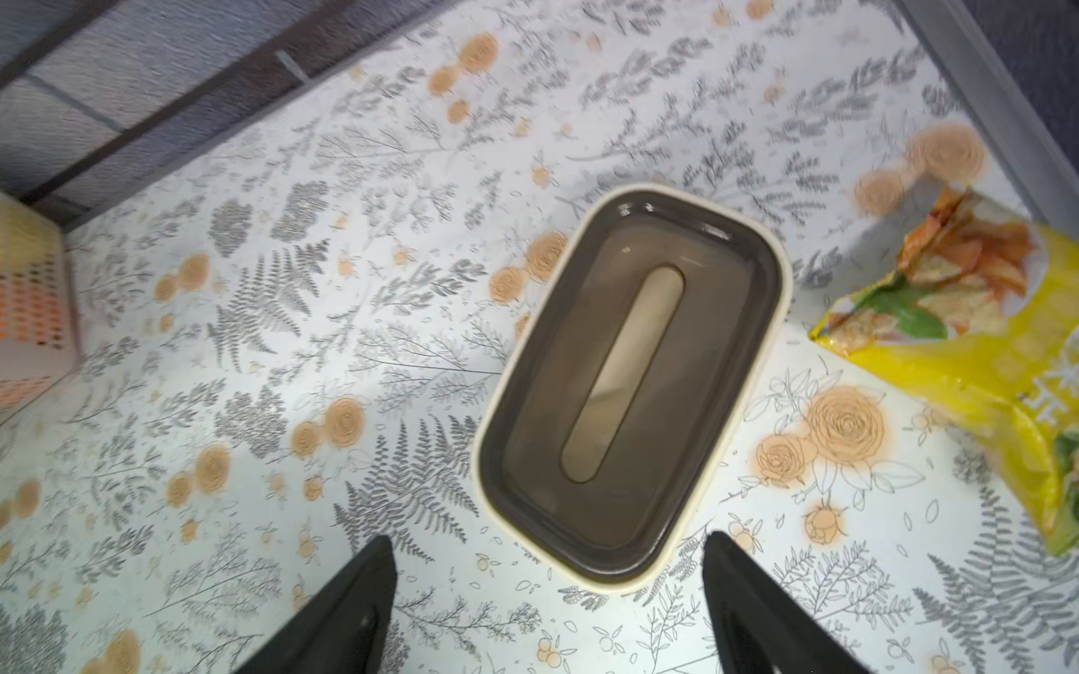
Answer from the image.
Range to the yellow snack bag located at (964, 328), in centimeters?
In this image, the depth of the yellow snack bag located at (964, 328) is roughly 18.1 centimeters.
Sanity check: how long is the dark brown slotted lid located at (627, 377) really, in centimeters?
From one end to the other, the dark brown slotted lid located at (627, 377) is roughly 18.8 centimeters.
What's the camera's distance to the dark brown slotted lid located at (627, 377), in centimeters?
The dark brown slotted lid located at (627, 377) is at a depth of 20.5 centimeters.
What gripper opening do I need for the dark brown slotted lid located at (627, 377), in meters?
The estimated width of the dark brown slotted lid located at (627, 377) is 0.109 meters.
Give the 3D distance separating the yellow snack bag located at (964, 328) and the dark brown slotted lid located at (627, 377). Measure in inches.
As the crow flies, the yellow snack bag located at (964, 328) to the dark brown slotted lid located at (627, 377) is 6.3 inches.
